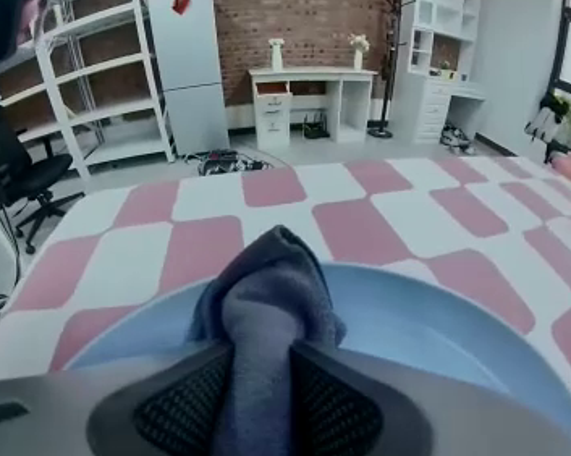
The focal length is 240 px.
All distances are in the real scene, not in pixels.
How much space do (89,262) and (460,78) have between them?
373.5 cm

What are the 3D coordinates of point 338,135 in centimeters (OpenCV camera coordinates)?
(58.4, -100.1, 250.7)

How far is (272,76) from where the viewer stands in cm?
197.5

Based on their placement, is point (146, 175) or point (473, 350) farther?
point (146, 175)

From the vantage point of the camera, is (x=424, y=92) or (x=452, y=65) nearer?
(x=424, y=92)

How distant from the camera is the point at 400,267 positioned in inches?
6.88

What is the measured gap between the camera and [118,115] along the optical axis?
2.219m

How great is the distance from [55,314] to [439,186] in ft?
1.301

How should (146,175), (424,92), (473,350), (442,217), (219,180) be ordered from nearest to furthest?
(473,350) → (442,217) → (219,180) → (146,175) → (424,92)

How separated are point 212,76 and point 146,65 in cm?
56.9

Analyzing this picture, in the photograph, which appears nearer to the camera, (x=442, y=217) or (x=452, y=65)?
(x=442, y=217)

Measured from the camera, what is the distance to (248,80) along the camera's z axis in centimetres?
239.2

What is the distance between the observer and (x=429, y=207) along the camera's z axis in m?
0.234

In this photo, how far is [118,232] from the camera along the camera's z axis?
0.670ft

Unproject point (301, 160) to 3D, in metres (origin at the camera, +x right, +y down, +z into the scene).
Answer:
(0.153, -0.620, 2.199)

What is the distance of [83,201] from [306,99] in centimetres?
278.3

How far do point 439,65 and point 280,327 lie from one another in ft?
12.267

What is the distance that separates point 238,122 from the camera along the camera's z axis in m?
2.631

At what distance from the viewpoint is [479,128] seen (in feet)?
8.779

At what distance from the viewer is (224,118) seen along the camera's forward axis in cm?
206.2

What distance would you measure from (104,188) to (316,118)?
2.398 m

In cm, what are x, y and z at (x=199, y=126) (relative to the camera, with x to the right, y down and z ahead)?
(-78.4, -93.6, 205.6)

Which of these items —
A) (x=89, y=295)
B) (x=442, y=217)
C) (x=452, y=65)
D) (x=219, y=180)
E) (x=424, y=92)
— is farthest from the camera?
(x=452, y=65)
